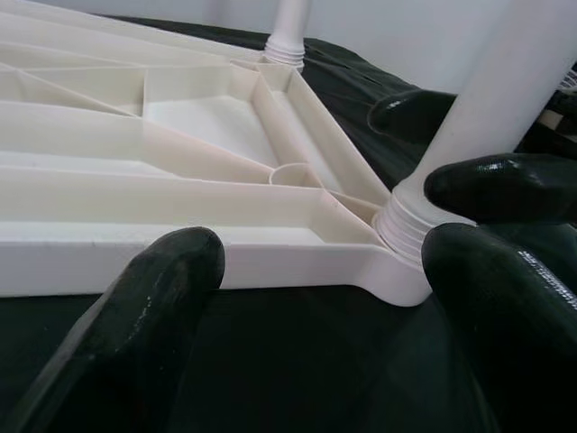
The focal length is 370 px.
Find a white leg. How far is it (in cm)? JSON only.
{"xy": [532, 50], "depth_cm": 14.4}
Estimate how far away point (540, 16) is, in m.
0.140
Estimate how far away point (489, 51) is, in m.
0.156
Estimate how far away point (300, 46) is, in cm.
42.7
